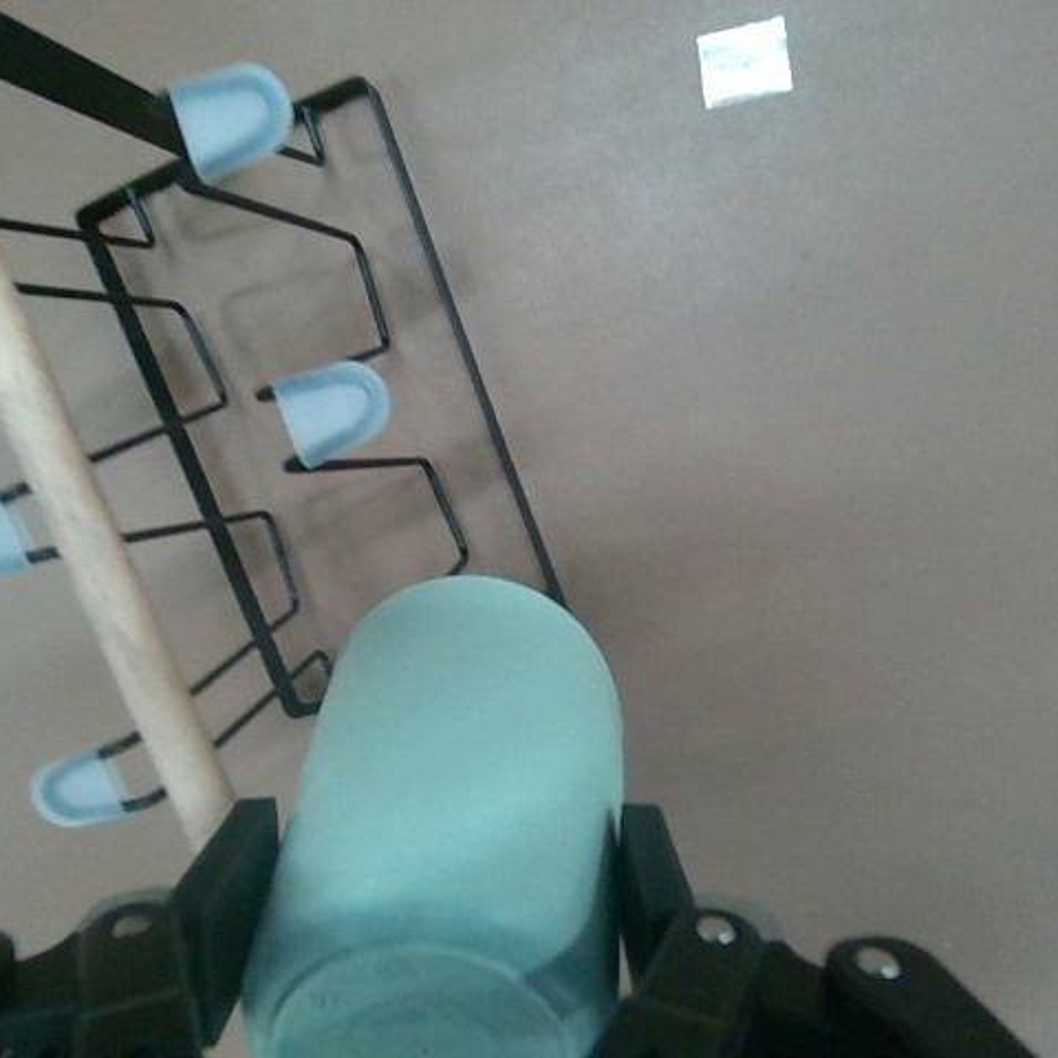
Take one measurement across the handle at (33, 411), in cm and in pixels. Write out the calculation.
Actual size ~ 1.3 cm
Opposite edges: (3, 425), (61, 399)
Size in pixels = sqrt((61 - 3)**2 + (425 - 399)**2) = 64 px
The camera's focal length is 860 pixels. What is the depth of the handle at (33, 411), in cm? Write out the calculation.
Depth = focal length * actual size / size in pixels = 860 * 1.3 / 64 = 17.5 cm
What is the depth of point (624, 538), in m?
0.346
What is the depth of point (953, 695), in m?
0.340
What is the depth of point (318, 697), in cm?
38.3
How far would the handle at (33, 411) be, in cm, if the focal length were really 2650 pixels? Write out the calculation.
Depth = focal length * actual size / size in pixels = 2650 * 1.3 / 64 = 53.8 cm
